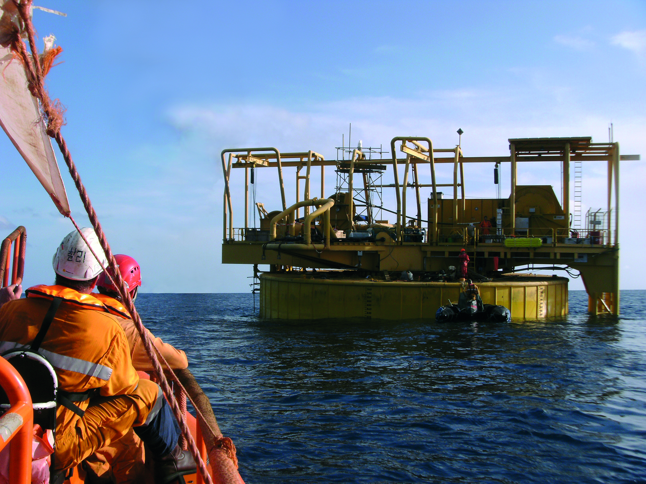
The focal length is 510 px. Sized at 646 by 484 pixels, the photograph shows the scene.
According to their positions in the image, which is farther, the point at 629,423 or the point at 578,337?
the point at 578,337

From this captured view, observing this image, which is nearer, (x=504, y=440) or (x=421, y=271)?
(x=504, y=440)

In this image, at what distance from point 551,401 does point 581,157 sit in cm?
2027

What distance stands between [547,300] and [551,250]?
8.45 feet

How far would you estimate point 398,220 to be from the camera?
1017 inches

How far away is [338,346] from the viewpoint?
1756 cm

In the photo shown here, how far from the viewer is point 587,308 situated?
126 feet

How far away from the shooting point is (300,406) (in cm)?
1045

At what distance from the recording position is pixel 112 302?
3.79 m

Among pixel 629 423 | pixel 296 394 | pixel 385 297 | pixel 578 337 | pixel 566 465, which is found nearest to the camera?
pixel 566 465

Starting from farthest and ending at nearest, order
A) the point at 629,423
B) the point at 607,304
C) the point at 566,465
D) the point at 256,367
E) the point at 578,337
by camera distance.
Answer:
the point at 607,304
the point at 578,337
the point at 256,367
the point at 629,423
the point at 566,465

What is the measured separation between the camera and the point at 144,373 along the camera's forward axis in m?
4.56

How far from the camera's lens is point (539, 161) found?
89.6ft

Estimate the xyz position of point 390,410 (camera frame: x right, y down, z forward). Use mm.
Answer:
(1367, 3386, 10227)

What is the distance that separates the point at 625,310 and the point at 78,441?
4233 centimetres

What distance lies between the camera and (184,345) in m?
19.3

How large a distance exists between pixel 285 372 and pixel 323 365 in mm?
1308

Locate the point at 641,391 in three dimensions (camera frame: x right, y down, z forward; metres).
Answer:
(7.41, 3.48, 11.84)

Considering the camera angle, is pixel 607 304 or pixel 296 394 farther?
pixel 607 304

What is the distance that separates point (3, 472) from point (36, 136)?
171cm

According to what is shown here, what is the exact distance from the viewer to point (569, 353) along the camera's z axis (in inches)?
641

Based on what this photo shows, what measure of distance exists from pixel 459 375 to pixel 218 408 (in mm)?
6364

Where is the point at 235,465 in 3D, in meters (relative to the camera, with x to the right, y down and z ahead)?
(-0.56, 1.45, 3.30)
